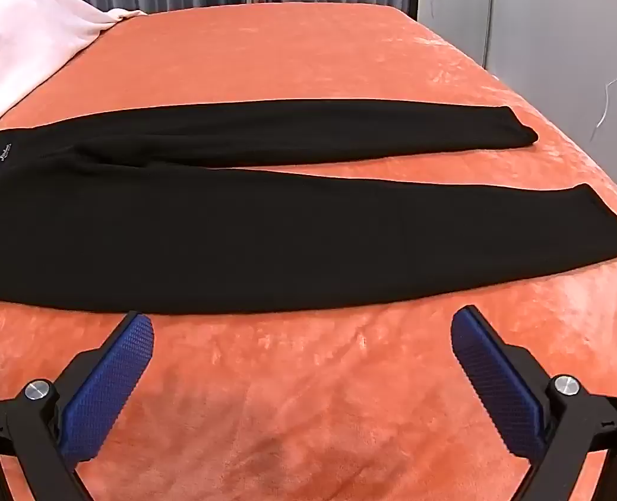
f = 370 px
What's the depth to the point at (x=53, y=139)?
466 millimetres

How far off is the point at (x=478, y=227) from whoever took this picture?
342 millimetres

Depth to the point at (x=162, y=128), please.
465 millimetres

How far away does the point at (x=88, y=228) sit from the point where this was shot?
331 millimetres

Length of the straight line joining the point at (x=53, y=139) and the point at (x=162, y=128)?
205 millimetres

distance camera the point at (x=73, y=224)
334 millimetres

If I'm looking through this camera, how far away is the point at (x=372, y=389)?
239 millimetres

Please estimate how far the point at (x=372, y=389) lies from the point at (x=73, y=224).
332 millimetres

